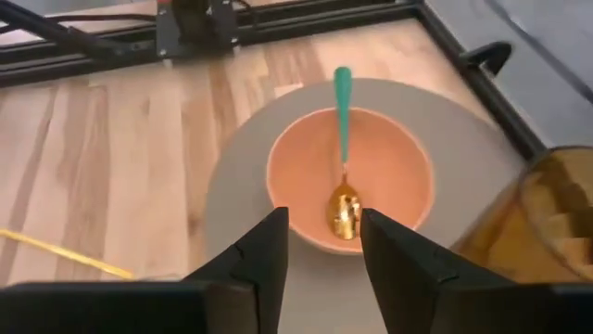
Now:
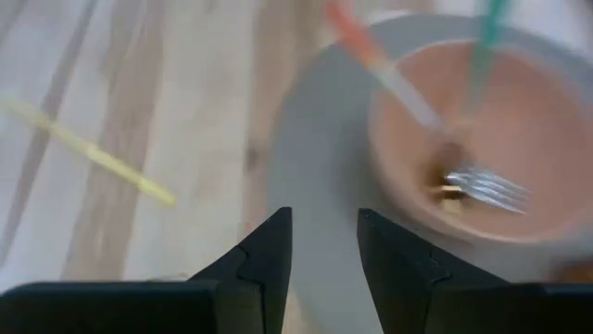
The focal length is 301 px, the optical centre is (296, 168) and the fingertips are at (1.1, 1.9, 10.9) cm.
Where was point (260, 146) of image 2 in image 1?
[198, 215]
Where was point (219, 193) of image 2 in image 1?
[168, 261]
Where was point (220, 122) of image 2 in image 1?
[164, 203]
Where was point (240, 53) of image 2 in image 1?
[174, 144]
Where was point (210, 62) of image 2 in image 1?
[151, 157]
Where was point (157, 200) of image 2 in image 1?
[118, 276]
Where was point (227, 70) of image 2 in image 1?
[165, 161]
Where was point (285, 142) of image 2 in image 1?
[218, 208]
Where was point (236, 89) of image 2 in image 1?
[174, 176]
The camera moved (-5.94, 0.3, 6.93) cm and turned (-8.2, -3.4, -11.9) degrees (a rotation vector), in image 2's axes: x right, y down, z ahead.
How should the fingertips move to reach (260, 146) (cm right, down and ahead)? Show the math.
Match in image 1: (198, 215)
Lens distortion: small
With the camera's turn undone = (198, 215) rotated by (8.2, 3.4, 11.9) degrees = (215, 153)
Disparity in x = 215 − 260 = -45 px
Pixels from centre = 215 − 296 = -81 px
Depth = (focal length × move right − pixels from centre × move ahead) ÷ disparity = (301 × (-5.94) − (-81) × 6.93) ÷ (-45) = (-1787.94 − (-561.33)) ÷ (-45) = -1226.61 ÷ (-45) = 27.3 cm
Right of the camera = (x − centre x) × depth ÷ focal length = (260 − 296) × 27.3 ÷ 301 = -3.3 cm
Down from the camera = (y − centre y) × depth ÷ focal length = (146 − 168) × 27.3 ÷ 301 = -2.0 cm
From the fingertips = (right, down, depth) − fingertips = (-3.3, -2.0, 27.3) − (1.1, 1.9, 10.9) = (-4.4, -3.9, 16.4) cm
If I closed now, would that point be between the fingertips? no
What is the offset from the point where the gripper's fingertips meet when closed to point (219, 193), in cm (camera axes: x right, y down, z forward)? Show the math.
Match in image 1: (168, 261)
Lens distortion: small
With the camera's turn undone = (168, 261) rotated by (8.2, 3.4, 11.9) degrees = (180, 189)
Disparity in x = 180 − 219 = -39 px
Pixels from centre = 180 − 296 = -116 px
Depth = (focal length × move right − pixels from centre × move ahead) ÷ disparity = (301 × (-5.94) − (-116) × 6.93) ÷ (-39) = (-1787.94 − (-803.88)) ÷ (-39) = -984.06 ÷ (-39) = 25.2 cm
Right of the camera = (x − centre x) × depth ÷ focal length = (219 − 296) × 25.2 ÷ 301 = -6.4 cm
Down from the camera = (y − centre y) × depth ÷ focal length = (193 − 168) × 25.2 ÷ 301 = 2.1 cm
From the fingertips = (right, down, depth) − fingertips = (-6.4, 2.1, 25.2) − (1.1, 1.9, 10.9) = (-7.5, 0.2, 14.3) cm
If I closed now, would that point be between the fingertips? no
